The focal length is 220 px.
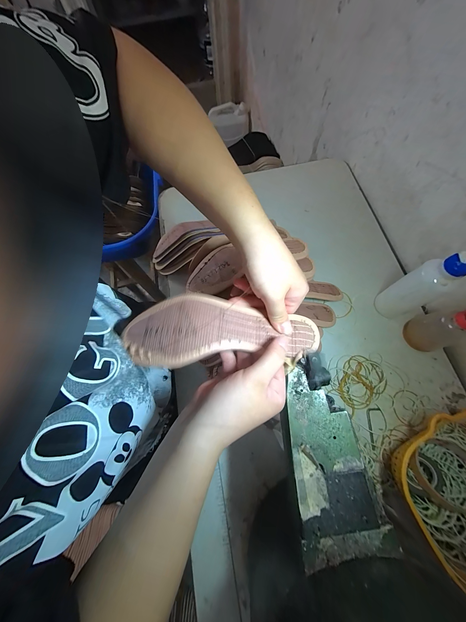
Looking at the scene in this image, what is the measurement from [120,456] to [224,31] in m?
2.124

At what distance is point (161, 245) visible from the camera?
529mm

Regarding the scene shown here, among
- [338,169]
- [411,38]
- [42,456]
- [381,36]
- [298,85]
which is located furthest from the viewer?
[298,85]

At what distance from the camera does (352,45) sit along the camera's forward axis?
0.513 meters

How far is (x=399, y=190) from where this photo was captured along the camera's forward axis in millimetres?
467

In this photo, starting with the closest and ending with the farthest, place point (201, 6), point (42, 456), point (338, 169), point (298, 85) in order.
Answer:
1. point (42, 456)
2. point (338, 169)
3. point (298, 85)
4. point (201, 6)

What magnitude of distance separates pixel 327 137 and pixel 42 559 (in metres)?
0.974

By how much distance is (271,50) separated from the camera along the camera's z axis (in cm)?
96.5

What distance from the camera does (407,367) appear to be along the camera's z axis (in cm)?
41.3

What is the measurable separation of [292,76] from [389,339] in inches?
41.90

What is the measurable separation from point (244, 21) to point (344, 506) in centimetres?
194.0

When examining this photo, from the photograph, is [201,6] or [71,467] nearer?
[71,467]

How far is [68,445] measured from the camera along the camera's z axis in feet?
0.581

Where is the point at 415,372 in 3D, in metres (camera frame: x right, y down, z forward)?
(0.338, 0.115, 0.408)

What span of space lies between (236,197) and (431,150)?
1.380ft

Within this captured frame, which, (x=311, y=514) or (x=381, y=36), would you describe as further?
(x=381, y=36)

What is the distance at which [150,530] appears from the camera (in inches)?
7.14

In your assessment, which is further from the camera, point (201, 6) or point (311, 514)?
point (201, 6)

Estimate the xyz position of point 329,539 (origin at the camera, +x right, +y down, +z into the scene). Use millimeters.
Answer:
(87, 207, 200)

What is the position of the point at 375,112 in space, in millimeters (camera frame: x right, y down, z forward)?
(312, -433, 483)

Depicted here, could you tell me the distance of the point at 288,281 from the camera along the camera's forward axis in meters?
0.222

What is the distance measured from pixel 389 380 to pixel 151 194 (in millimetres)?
767

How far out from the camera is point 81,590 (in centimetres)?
17.4
